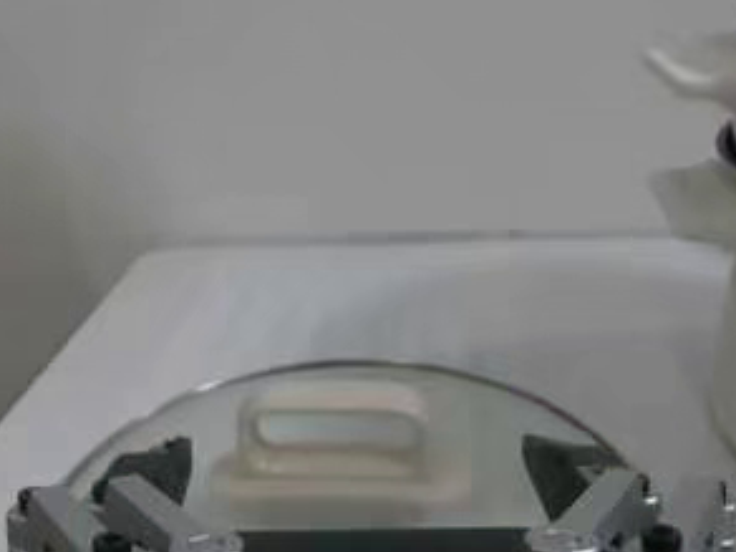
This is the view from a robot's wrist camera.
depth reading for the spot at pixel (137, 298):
62.0 cm
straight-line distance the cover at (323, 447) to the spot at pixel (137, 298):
30.0 cm
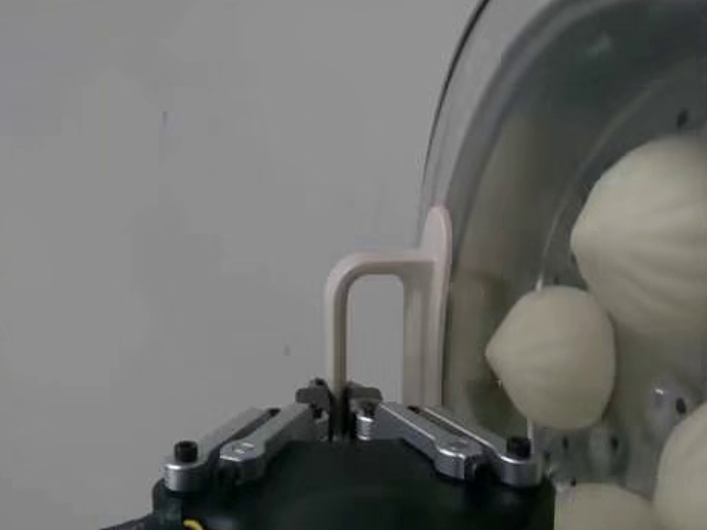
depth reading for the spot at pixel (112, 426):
50.2 cm
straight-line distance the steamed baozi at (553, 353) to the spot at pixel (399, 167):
28.1 cm
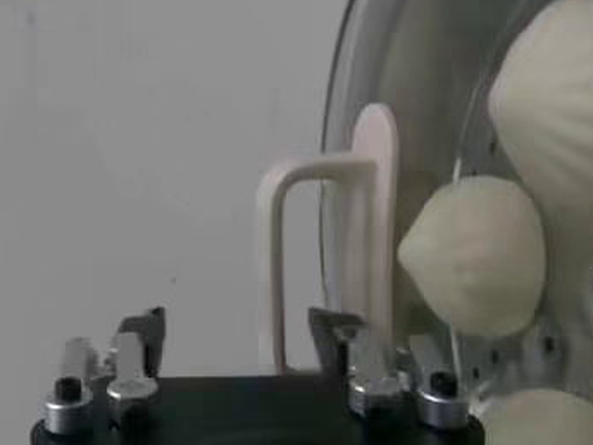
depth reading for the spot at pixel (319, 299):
52.2 cm
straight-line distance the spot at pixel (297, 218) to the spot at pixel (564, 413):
30.5 cm
